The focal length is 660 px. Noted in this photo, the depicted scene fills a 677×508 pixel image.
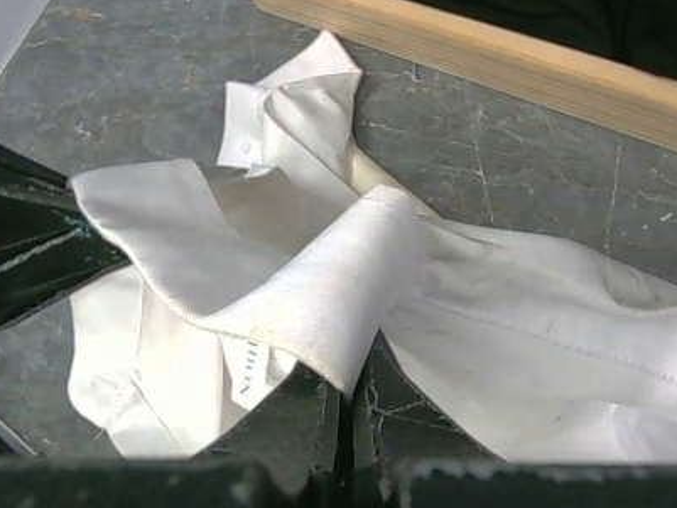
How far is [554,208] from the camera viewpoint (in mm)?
411

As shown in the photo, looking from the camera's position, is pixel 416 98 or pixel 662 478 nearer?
pixel 662 478

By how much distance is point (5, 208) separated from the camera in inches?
9.15

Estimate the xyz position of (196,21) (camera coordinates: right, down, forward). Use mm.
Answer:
(-120, -198, 566)

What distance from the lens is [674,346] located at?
33.6 centimetres

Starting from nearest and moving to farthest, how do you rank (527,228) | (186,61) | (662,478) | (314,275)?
(662,478) < (314,275) < (527,228) < (186,61)

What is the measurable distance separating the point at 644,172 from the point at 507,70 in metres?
0.106

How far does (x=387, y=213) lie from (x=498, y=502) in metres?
0.102

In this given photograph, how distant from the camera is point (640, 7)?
32.7 cm

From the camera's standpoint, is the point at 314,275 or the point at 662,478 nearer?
the point at 662,478

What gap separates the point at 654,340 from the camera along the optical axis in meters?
0.339

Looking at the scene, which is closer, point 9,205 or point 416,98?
point 9,205

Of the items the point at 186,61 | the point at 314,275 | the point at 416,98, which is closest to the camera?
the point at 314,275

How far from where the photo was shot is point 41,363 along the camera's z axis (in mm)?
515

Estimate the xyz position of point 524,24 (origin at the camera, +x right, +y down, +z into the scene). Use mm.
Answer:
(114, -140, 402)

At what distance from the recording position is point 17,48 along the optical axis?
0.639m

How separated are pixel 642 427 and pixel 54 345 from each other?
0.421 metres

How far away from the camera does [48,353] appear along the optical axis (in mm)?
516

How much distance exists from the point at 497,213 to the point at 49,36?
46.2cm

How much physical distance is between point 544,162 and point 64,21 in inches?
18.44

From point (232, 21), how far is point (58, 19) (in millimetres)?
195

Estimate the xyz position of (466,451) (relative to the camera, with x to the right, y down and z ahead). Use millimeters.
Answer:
(15, 23, 77)

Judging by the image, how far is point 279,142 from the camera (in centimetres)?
43.8
